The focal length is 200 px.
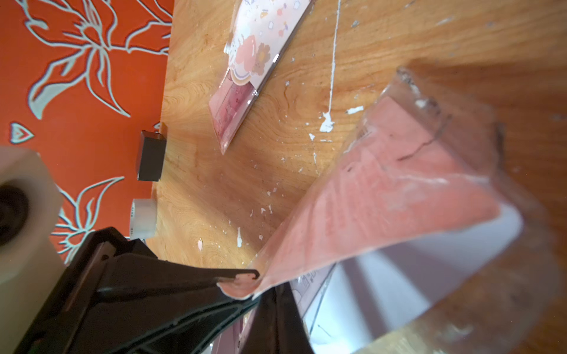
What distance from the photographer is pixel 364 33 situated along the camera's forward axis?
0.12 m

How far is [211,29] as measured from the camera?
0.31 metres

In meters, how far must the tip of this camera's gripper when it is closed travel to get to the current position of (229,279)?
0.03

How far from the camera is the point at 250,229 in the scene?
0.633 feet

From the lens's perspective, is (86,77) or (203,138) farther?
(86,77)

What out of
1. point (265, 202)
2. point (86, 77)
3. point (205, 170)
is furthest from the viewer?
point (86, 77)

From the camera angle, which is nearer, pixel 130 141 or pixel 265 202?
pixel 265 202

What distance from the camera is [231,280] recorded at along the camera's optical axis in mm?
111

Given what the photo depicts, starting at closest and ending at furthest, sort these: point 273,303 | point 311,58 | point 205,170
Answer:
point 273,303
point 311,58
point 205,170

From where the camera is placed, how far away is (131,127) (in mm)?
548

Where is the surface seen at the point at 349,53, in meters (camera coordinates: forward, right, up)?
(0.127, 0.046, 0.071)

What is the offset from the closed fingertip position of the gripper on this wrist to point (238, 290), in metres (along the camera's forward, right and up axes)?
(0.010, -0.021, -0.007)

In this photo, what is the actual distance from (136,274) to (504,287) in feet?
0.52

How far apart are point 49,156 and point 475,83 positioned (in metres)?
0.72

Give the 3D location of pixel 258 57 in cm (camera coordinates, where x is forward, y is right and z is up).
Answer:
(18.5, -1.7, 10.0)

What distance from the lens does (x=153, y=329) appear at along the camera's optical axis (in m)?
0.09

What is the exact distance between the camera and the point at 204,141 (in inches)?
11.74

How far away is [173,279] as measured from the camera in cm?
10.6

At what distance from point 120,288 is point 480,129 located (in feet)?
0.56

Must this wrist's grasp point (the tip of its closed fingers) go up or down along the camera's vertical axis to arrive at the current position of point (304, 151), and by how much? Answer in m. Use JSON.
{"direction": "up", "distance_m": 0.066}

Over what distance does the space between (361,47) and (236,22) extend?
0.15m

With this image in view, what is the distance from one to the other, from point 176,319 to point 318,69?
164 millimetres

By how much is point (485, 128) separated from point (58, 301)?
0.20 metres

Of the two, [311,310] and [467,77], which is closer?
[467,77]

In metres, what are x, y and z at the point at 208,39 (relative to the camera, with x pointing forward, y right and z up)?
(0.317, -0.110, 0.198)

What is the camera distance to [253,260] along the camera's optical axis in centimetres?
18.5

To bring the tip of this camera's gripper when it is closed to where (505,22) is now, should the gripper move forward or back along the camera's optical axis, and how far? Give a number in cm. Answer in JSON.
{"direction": "back", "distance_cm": 1.8}
